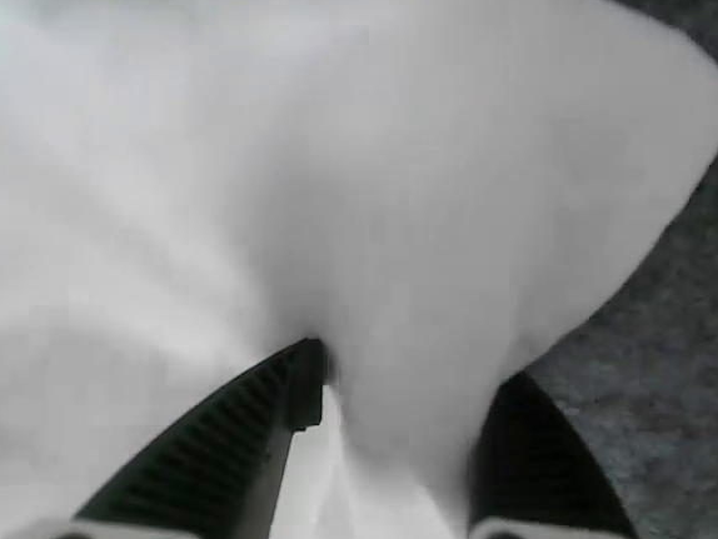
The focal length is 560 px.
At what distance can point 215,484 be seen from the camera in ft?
0.292

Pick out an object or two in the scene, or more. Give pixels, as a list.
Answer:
- white shirt [325, 153]

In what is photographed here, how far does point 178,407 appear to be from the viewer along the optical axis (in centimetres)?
13.6

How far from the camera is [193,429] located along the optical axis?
98mm

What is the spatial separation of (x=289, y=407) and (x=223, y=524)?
0.109 feet

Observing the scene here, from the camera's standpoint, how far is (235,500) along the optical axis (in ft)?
0.286

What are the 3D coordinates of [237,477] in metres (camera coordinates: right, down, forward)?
(-0.020, 0.033, 0.091)

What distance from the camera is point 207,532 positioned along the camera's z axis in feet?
0.266

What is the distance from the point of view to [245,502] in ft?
0.288

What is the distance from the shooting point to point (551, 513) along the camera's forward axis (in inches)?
3.32

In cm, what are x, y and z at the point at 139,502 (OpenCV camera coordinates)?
(-3.2, 3.4, 8.3)

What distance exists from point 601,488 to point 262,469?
5.5cm

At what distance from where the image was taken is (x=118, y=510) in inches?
3.17
